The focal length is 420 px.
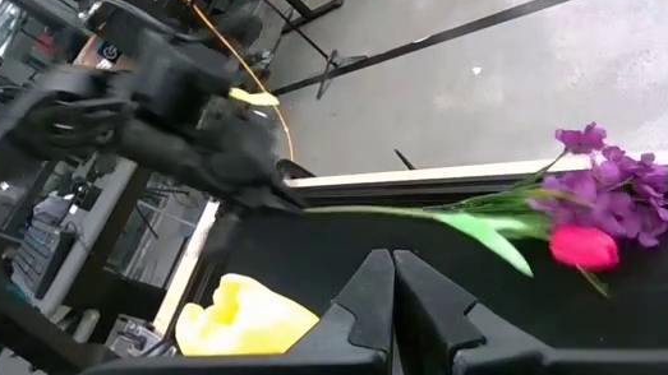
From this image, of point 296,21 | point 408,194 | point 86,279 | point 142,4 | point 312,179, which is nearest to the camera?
point 408,194

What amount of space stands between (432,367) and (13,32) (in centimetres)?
394.0

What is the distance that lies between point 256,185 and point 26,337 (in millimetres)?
366

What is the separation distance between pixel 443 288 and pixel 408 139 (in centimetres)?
185.8

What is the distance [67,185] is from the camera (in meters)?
1.208

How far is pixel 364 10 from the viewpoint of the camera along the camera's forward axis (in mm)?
2840

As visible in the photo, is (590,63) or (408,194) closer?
(408,194)

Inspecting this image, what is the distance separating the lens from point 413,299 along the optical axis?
79mm

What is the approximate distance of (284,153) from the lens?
2.667 m

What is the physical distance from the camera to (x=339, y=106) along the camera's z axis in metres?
2.469

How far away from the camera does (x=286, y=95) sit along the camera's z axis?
10.072ft

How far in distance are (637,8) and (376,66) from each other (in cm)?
130.6

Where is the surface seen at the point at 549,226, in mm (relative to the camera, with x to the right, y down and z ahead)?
(185, 33, 341)

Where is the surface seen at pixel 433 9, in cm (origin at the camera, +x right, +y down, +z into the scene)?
(55.3, -98.2, 226.4)

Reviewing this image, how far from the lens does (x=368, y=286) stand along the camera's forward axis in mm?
80

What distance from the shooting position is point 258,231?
74.7 centimetres

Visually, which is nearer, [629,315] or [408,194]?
[629,315]
